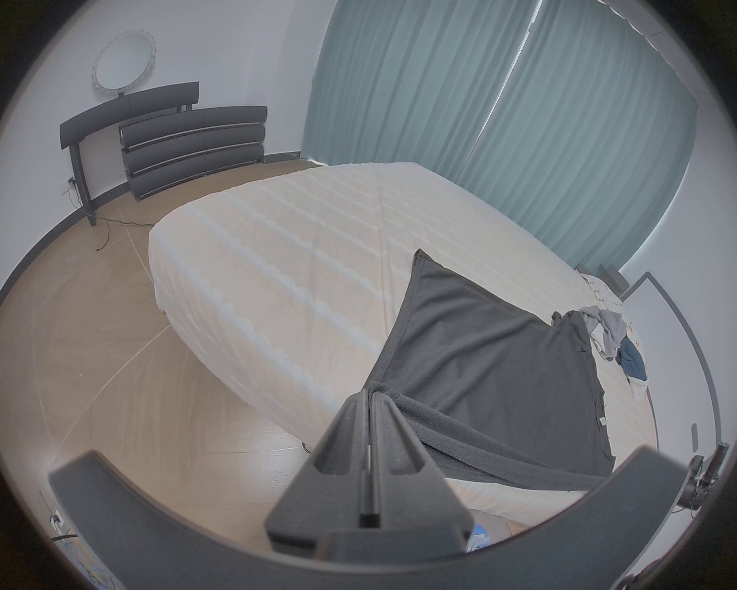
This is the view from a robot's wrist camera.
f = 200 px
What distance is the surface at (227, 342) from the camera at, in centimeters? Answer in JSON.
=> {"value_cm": 20.7}
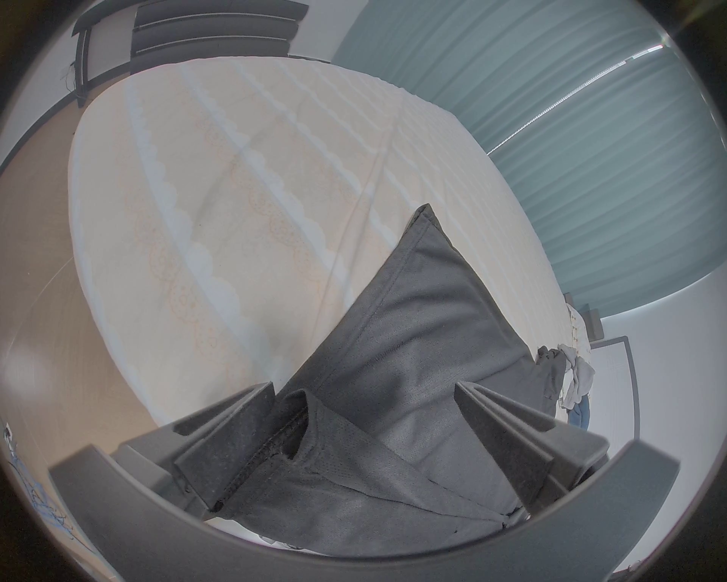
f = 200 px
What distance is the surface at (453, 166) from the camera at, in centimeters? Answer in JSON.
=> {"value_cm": 37.0}
